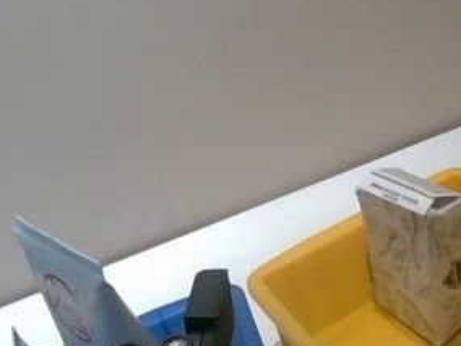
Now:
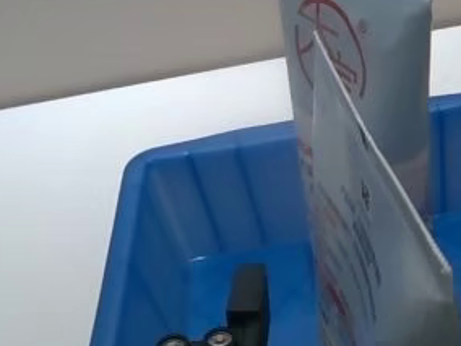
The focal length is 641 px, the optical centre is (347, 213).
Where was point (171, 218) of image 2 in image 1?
out of view
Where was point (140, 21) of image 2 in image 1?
out of view
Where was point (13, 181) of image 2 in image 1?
out of view
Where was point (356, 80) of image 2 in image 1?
[85, 324]
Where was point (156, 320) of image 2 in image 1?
out of view
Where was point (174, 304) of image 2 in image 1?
out of view
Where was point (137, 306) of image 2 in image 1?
out of view
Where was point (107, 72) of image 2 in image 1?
out of view
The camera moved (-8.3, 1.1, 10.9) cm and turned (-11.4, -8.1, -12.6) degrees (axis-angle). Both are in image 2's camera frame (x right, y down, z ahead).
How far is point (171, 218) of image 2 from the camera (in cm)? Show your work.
In image 1: out of view, so can't triangulate
Estimated depth ≈ 33.0 cm
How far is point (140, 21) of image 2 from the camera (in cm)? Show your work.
In image 1: out of view, so can't triangulate
Estimated depth ≈ 43.3 cm
